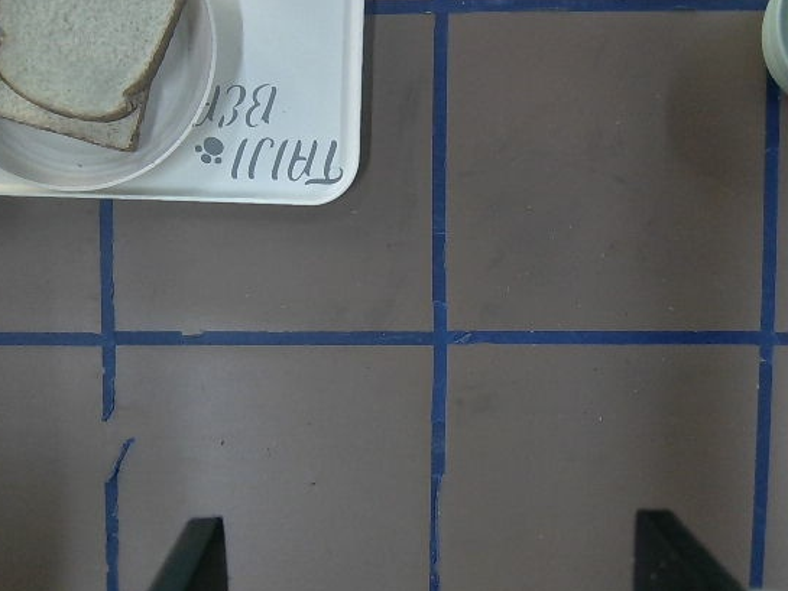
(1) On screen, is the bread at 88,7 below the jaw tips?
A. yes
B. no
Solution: B
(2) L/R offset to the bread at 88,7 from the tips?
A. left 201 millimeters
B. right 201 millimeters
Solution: A
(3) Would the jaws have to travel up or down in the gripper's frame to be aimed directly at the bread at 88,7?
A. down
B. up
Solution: B
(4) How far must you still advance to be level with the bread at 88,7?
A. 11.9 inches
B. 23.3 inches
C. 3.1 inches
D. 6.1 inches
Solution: A
